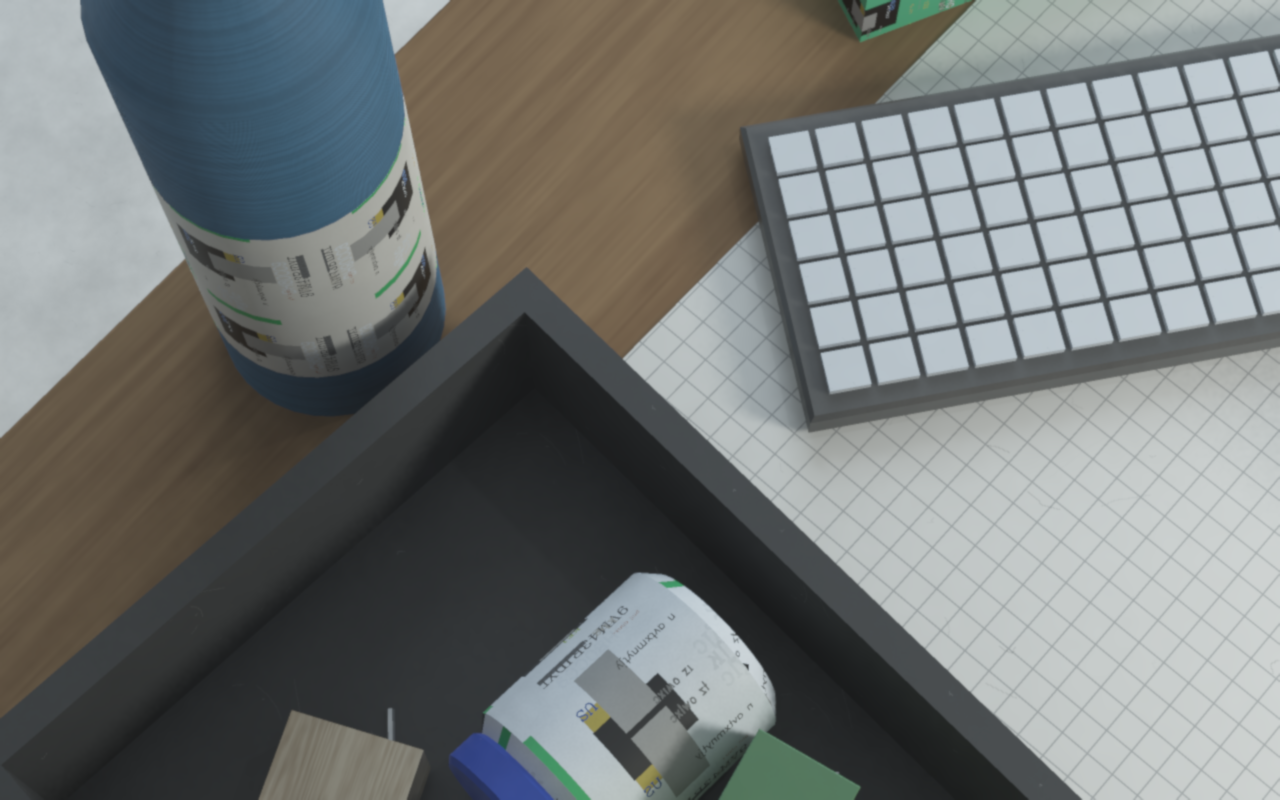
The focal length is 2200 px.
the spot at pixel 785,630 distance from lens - 31.9 in
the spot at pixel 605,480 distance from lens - 32.9 in
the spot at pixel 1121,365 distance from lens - 33.1 in
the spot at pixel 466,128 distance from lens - 35.3 in
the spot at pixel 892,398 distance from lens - 32.9 in
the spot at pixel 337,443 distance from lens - 30.1 in
